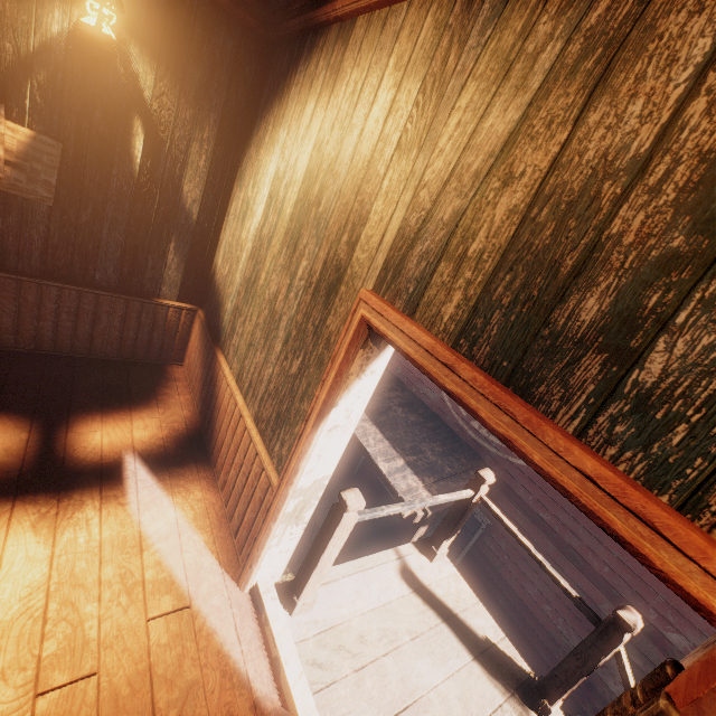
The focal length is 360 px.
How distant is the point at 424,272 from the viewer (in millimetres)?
1640

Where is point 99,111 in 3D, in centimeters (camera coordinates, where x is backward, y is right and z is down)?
(-319, -231, -220)

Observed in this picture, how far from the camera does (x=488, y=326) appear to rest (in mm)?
1357

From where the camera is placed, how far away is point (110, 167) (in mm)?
3422

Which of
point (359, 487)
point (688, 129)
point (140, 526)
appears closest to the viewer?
point (688, 129)

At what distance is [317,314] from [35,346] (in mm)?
3531

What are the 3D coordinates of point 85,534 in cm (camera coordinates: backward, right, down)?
(-249, -190, 123)

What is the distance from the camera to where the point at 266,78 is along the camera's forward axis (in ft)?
11.7

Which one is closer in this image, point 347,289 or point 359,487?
point 347,289

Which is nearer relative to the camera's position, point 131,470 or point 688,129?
point 688,129

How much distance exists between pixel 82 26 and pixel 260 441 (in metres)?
3.50

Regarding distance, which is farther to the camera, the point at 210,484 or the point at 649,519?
the point at 210,484

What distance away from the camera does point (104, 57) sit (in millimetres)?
3023

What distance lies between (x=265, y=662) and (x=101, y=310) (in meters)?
3.75

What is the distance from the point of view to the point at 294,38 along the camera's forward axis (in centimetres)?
312

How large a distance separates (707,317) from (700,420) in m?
0.26

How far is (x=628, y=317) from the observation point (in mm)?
1017

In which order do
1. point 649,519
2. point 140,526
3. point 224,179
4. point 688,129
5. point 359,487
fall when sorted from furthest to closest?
point 359,487 → point 224,179 → point 140,526 → point 688,129 → point 649,519

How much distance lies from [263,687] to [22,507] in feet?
6.63

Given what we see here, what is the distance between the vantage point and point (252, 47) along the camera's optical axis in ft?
11.5

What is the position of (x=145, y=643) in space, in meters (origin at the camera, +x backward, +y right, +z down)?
(-2.11, -1.25, 1.68)

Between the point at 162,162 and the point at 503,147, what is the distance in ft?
11.7

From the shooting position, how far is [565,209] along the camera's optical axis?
3.88ft
